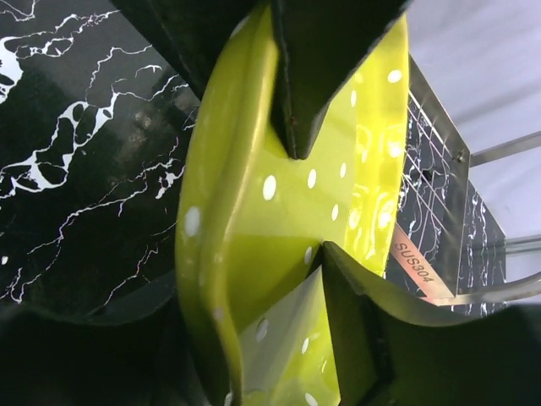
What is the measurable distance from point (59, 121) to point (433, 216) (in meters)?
0.434

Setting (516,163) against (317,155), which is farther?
(516,163)

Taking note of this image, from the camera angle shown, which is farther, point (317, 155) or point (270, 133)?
point (317, 155)

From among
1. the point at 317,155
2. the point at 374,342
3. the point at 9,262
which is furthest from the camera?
the point at 9,262

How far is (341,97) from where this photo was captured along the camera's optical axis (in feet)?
0.450

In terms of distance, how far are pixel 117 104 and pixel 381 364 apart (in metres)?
0.264

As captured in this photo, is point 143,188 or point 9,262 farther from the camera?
point 143,188

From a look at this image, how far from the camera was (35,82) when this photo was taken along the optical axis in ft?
0.731

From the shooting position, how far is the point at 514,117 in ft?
1.961

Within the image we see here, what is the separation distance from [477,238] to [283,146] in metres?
0.705

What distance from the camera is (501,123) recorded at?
61.5 centimetres

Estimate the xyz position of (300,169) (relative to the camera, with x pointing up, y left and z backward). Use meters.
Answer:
(0.012, -0.009, -0.111)

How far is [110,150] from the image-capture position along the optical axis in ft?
0.798

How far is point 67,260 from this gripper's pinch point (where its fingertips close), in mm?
143

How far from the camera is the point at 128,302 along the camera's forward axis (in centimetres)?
8.2

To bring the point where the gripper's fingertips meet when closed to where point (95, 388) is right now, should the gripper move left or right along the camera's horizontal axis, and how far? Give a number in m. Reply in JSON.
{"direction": "left", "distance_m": 0.025}

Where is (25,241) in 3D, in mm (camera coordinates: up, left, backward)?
(-21, 150, -197)

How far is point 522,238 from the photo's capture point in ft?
2.511

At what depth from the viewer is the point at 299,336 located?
0.138 meters

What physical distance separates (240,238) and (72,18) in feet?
0.879

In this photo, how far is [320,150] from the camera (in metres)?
0.125

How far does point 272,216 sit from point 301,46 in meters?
0.050

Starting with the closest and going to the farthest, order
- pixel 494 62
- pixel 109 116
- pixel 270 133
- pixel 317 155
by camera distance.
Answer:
pixel 270 133
pixel 317 155
pixel 109 116
pixel 494 62

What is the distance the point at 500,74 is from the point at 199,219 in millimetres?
678

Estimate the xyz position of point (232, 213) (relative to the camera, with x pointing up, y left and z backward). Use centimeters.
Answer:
(-0.1, 0.8, -6.3)

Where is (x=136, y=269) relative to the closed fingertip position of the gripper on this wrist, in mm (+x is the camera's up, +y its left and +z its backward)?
(-25, 96, -85)

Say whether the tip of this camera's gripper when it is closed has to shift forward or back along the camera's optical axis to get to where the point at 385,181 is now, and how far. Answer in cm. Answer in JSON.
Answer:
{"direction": "forward", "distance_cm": 3.5}
